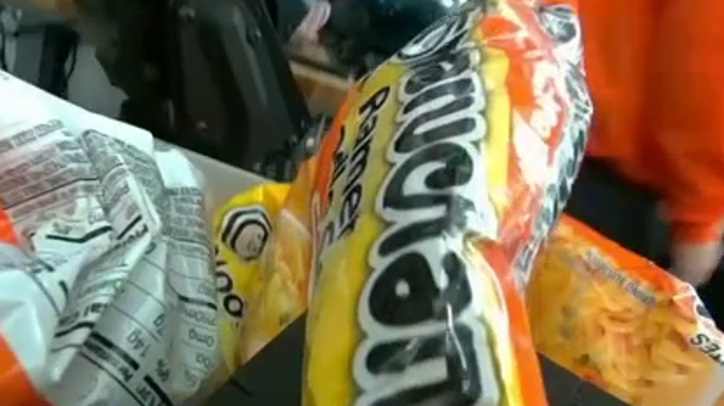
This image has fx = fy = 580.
- end effector lateral offset to the red-and-yellow crinkly packet at pixel x=450, y=151 (centimetres; use signs: + is right): 0.3
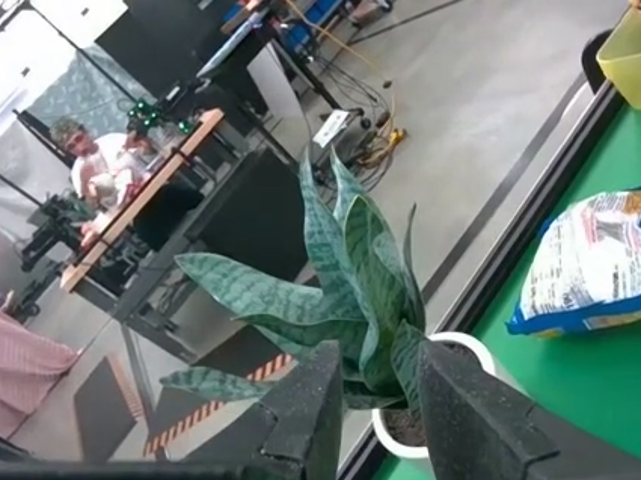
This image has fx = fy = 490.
- end effector lateral offset to the blue packet at pixel x=601, y=284 (centimetres; positive means right): 16.8
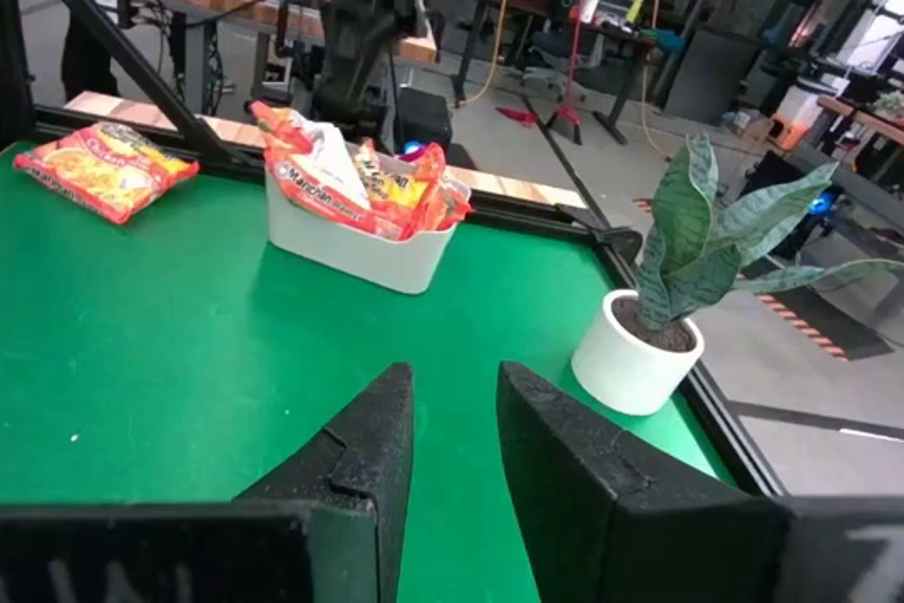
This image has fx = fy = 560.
- end effector lateral offset to the potted plant at pixel x=640, y=350 (centimetres; positive means right): 17.2
